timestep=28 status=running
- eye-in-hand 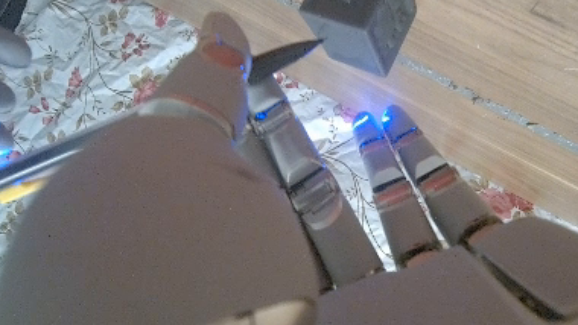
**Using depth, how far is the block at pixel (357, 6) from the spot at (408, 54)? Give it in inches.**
about 4.7 in

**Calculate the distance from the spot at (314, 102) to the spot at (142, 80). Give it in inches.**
about 12.5 in

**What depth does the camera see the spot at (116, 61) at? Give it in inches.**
about 28.2 in

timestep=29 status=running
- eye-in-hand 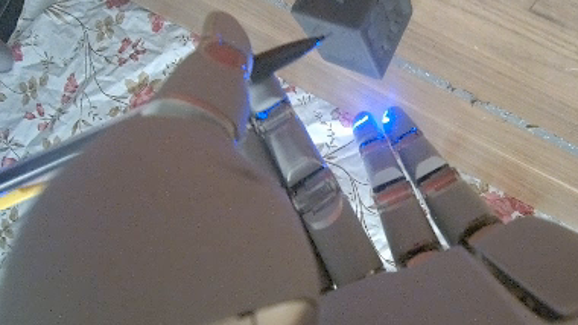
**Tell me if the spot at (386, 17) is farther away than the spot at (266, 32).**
no

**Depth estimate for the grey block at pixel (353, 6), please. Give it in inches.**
about 8.3 in

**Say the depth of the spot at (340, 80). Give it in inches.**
about 18.6 in

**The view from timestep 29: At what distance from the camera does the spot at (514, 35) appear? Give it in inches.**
about 8.0 in

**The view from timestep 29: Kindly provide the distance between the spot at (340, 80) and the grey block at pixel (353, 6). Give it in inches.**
about 10.3 in

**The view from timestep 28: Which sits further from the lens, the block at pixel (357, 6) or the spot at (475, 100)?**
the spot at (475, 100)

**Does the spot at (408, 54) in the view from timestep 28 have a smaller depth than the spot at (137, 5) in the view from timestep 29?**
yes

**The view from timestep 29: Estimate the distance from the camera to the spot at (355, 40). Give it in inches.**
about 8.5 in

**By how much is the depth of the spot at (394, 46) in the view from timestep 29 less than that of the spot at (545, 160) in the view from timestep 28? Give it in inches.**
4.0 in

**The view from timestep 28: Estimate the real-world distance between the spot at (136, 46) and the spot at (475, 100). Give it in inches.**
about 24.2 in

